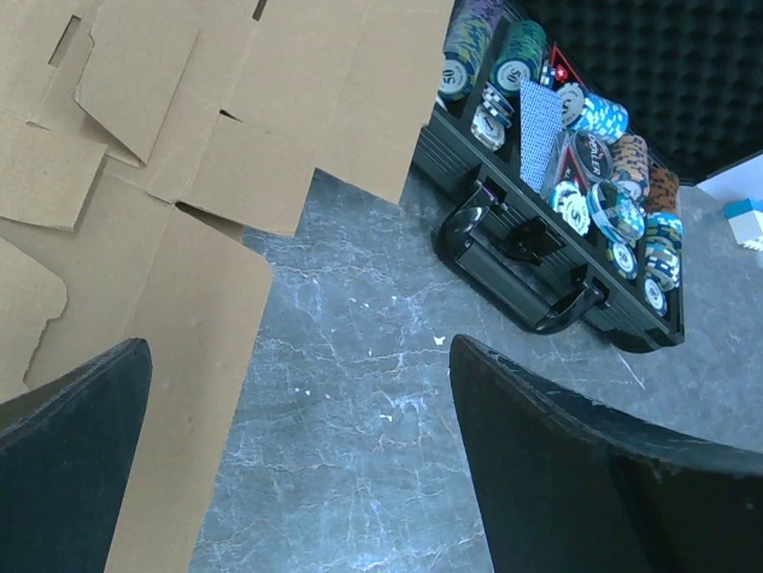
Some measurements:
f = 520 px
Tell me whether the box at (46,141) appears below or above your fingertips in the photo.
above
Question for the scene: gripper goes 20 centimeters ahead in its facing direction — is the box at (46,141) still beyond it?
nope
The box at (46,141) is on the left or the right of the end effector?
left
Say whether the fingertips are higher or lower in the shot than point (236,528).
higher
